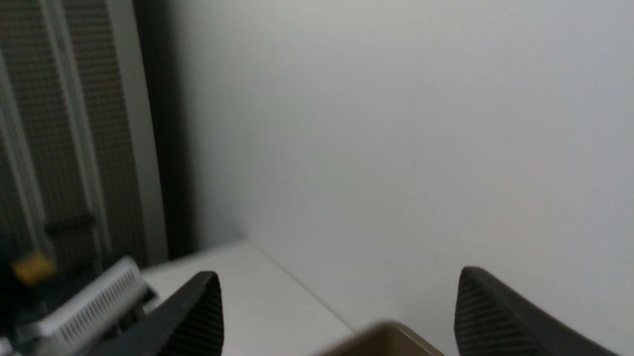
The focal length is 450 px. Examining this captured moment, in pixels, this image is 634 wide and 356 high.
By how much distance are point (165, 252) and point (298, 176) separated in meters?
0.699

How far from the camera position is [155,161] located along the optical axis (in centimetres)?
121.0

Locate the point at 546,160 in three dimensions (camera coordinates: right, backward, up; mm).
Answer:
(222, -456, 25)

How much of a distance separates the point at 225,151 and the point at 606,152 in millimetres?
784

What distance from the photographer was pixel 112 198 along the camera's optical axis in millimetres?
1171

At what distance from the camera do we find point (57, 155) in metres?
1.053

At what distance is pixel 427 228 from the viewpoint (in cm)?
60.5

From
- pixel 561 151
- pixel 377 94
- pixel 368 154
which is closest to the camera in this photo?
pixel 561 151

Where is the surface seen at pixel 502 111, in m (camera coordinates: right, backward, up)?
(0.186, -0.478, 0.080)

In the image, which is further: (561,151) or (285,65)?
(285,65)

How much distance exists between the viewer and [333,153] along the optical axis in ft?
2.359

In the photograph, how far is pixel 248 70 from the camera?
0.854 m

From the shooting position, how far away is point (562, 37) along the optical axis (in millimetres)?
411

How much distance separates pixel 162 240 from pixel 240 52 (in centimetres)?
68.5

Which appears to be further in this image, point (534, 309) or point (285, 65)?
point (285, 65)

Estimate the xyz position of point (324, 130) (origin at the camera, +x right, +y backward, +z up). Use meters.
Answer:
(-0.004, -0.723, 0.089)

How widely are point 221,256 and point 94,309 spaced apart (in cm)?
64.8

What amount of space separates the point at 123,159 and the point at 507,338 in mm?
1202

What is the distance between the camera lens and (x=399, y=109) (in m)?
0.588

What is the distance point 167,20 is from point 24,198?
0.531m

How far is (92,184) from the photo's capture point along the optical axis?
3.692ft

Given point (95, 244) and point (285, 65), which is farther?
point (95, 244)

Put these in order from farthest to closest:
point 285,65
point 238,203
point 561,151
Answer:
point 238,203 > point 285,65 > point 561,151
